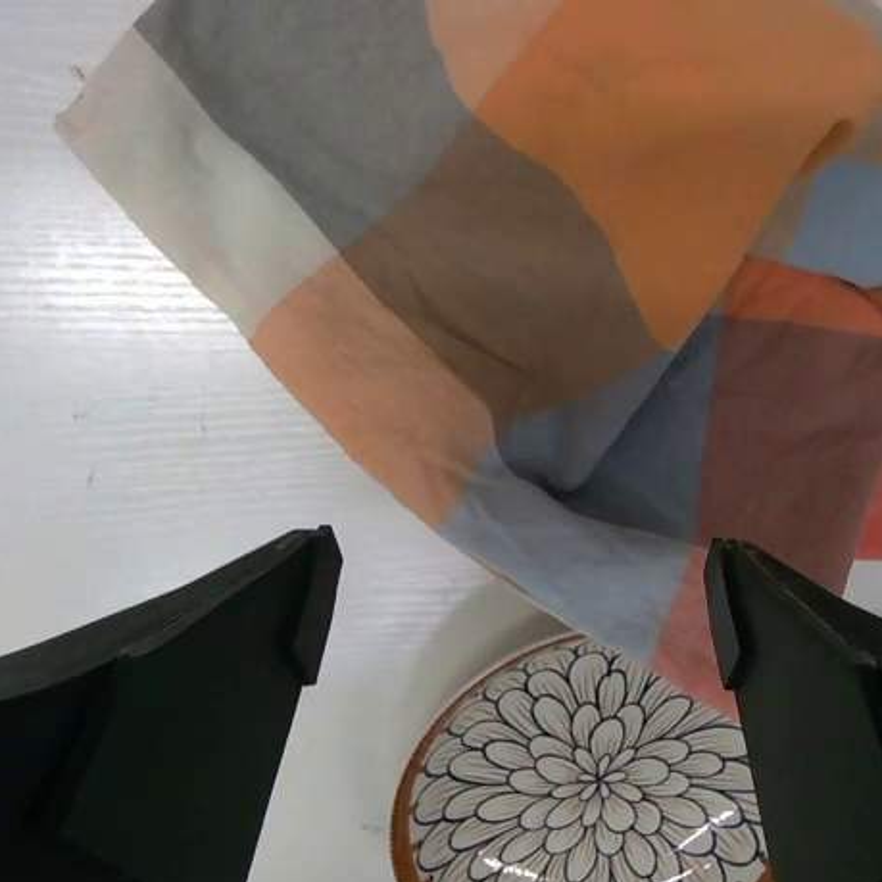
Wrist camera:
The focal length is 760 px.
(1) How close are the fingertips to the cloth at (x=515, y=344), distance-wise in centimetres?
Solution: 17.1 centimetres.
